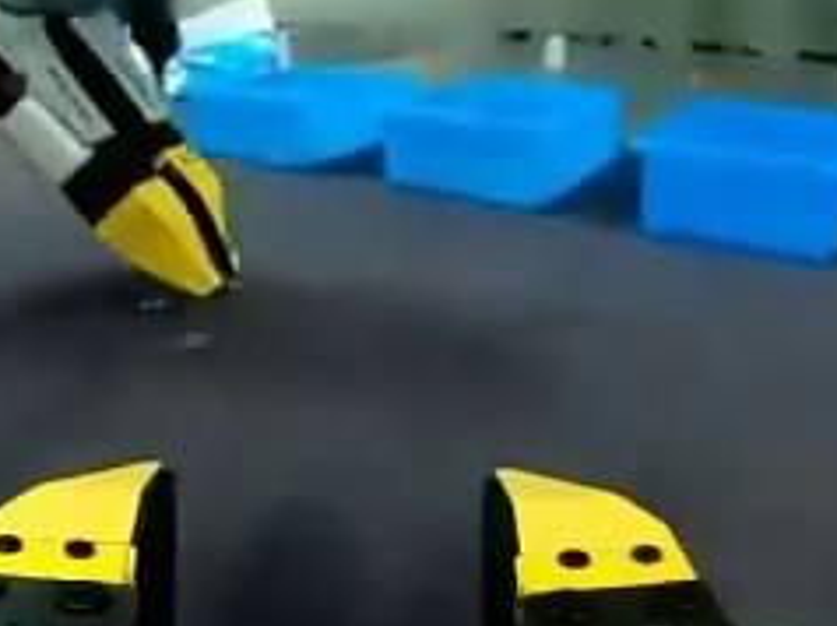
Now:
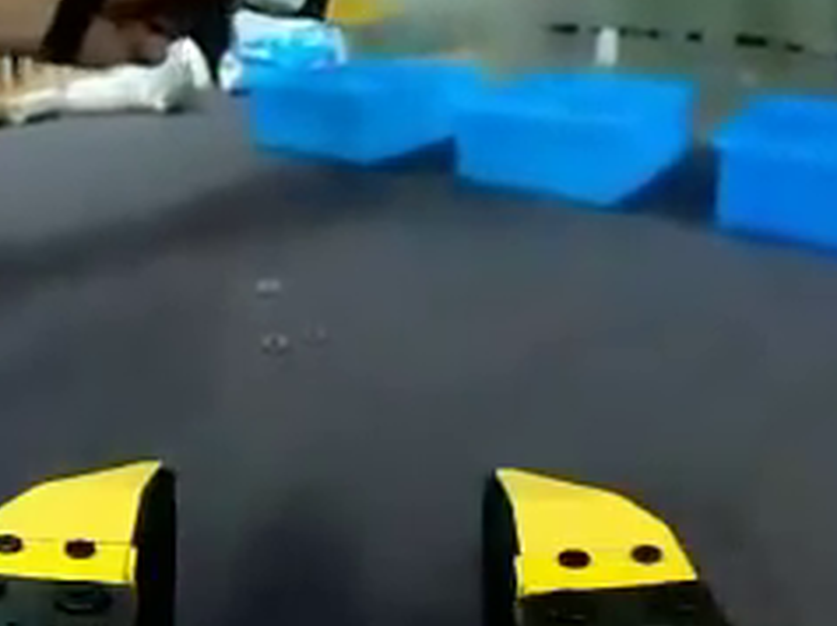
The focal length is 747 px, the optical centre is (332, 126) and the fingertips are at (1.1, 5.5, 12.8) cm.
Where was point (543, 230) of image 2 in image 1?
[472, 233]
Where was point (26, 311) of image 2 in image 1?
out of view
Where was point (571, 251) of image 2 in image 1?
[502, 254]
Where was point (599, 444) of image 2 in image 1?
[563, 443]
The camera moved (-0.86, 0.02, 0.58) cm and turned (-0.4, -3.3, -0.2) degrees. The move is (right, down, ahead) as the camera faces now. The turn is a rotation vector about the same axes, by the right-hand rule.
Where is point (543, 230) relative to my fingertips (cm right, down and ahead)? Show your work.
In image 1: (472, 233)
Lens distortion: too large to triangulate
Depth by eye ≈ 37.2 cm
Right of the camera ≈ 10.9 cm
Down from the camera ≈ 5.3 cm
Offset = (right, down, depth) − fingertips = (10.9, 5.3, 37.2) − (1.1, 5.5, 12.8) = (9.8, -0.2, 24.4) cm
Would the fingertips close on that exact spot? no
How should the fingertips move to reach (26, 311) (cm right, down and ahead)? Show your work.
In image 1: out of view, so can't triangulate
Depth by eye ≈ 28.4 cm
Right of the camera ≈ -12.7 cm
Down from the camera ≈ 7.6 cm
Offset = (right, down, depth) − fingertips = (-12.7, 7.6, 28.4) − (1.1, 5.5, 12.8) = (-13.8, 2.1, 15.6) cm
Would the fingertips close on that exact spot? no
